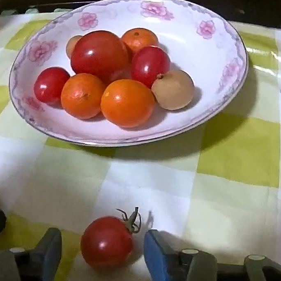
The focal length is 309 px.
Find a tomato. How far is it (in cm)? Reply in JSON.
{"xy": [107, 242], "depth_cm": 14.8}
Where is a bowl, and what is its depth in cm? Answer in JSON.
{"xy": [230, 44], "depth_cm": 20.7}
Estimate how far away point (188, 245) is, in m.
0.165
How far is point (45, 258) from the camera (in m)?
0.103
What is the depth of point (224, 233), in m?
0.163
